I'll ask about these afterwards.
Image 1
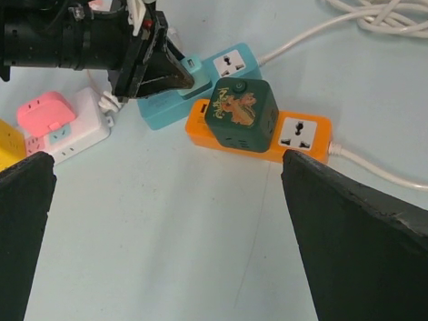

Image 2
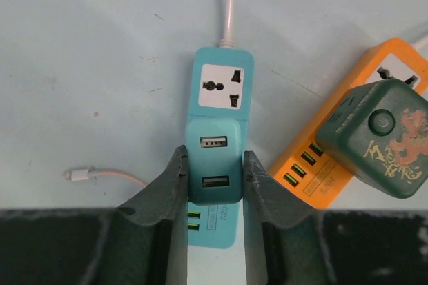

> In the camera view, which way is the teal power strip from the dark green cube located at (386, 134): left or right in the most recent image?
left
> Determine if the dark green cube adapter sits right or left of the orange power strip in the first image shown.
left
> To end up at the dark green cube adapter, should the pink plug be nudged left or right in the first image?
right
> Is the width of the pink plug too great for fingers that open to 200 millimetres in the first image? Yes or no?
no
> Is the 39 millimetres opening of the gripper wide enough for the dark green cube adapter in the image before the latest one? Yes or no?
no
